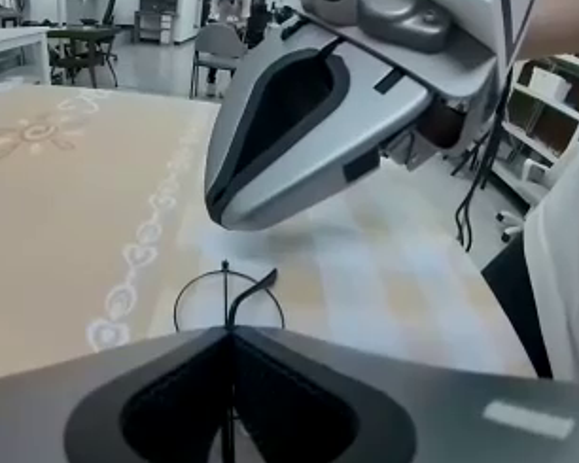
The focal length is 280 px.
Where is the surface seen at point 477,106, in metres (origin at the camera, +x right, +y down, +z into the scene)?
(0.084, -0.050, 0.110)

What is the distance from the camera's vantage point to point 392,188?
0.29 metres

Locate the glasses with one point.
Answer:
(229,301)

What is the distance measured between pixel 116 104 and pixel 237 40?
2.22 meters

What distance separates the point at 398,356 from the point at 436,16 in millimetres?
157

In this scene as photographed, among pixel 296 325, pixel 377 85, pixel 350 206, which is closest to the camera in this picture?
pixel 377 85

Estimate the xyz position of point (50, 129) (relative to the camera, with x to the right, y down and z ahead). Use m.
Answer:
(-0.236, -0.097, 0.207)

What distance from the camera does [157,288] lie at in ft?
0.44

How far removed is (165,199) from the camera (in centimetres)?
18.5

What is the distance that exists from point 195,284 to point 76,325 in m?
0.06

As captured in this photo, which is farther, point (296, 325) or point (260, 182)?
point (296, 325)

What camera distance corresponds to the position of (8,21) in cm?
129.4

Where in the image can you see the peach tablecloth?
[8, 240]

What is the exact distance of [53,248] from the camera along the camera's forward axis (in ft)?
0.42

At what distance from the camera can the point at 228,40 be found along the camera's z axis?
1.98 meters

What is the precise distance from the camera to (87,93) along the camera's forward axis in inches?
11.35

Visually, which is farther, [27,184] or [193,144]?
[193,144]

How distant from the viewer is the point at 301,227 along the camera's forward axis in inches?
8.05

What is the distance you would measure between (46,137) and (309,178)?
0.26 metres
